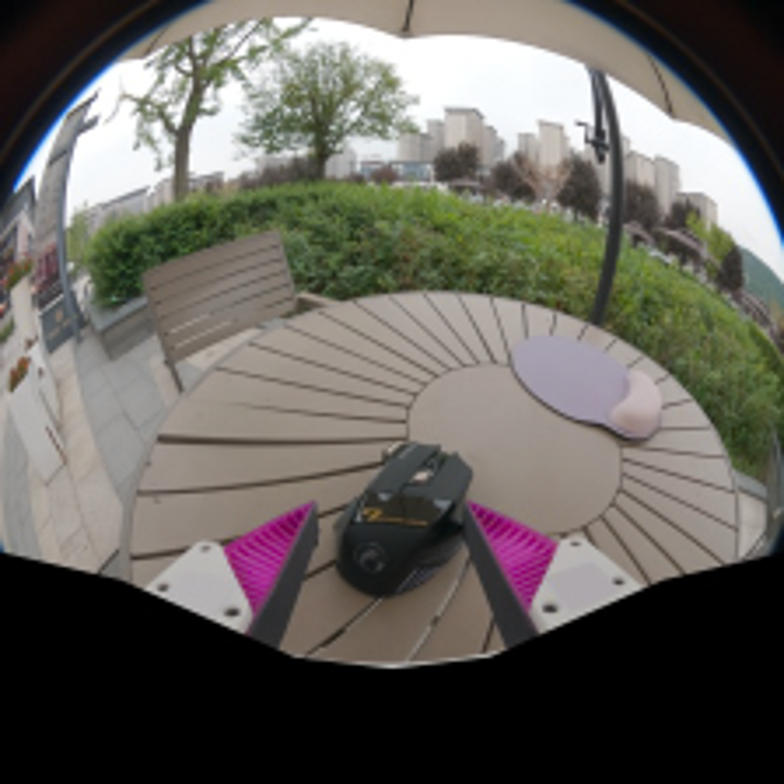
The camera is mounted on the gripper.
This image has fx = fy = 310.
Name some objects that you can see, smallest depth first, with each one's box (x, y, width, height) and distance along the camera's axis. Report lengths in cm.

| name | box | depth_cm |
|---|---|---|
| black computer mouse | [336, 441, 136, 157] | 16.8 |
| purple mouse pad | [511, 336, 151, 105] | 36.6 |
| brown wooden chair | [144, 231, 185, 161] | 76.7 |

